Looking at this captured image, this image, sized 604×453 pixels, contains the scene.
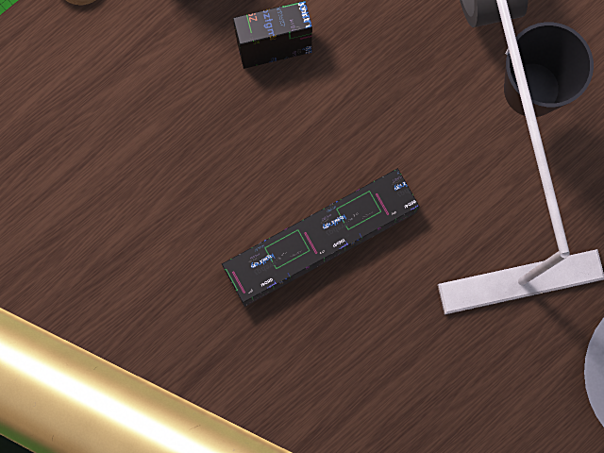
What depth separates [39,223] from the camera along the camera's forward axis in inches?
51.82

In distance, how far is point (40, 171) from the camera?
132.4 cm

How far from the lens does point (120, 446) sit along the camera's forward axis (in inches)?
25.31

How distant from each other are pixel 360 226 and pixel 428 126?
0.135 m

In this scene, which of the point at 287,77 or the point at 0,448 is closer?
the point at 287,77

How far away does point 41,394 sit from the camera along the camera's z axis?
0.661 meters

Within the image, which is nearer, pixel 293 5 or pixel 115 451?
pixel 115 451

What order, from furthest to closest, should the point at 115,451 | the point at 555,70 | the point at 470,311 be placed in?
1. the point at 470,311
2. the point at 555,70
3. the point at 115,451

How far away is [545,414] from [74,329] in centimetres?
46.6

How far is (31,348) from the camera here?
675 millimetres

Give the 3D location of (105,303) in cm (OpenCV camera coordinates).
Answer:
(-19.3, 7.5, 130.4)

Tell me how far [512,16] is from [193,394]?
472 millimetres

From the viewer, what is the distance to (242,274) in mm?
1267

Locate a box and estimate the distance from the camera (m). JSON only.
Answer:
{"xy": [274, 34], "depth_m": 1.255}

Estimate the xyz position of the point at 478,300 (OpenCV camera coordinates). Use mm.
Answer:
(171, 72, 1292)

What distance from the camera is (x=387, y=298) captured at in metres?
1.305

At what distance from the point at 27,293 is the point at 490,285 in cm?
45.2

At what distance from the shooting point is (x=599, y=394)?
1.278 m
